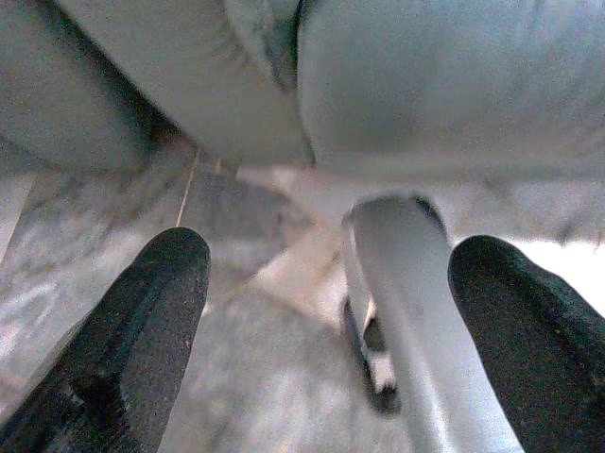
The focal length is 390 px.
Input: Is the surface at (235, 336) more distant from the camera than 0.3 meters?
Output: yes
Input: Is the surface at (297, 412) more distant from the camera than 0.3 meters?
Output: yes
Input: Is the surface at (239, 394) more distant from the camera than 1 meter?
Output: no
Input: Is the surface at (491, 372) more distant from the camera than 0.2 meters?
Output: no
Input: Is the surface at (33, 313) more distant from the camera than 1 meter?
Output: no
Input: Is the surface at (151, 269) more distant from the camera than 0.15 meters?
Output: no
